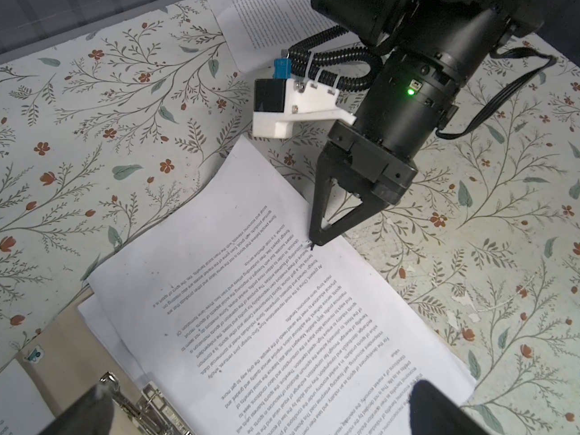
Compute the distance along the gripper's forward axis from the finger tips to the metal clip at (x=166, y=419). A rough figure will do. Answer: The metal clip at (x=166, y=419) is 9 centimeters ahead.
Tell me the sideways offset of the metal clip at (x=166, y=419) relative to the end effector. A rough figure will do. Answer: 7 centimeters to the left, roughly.
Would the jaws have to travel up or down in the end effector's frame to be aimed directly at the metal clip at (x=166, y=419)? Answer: It's down in the gripper's frame.
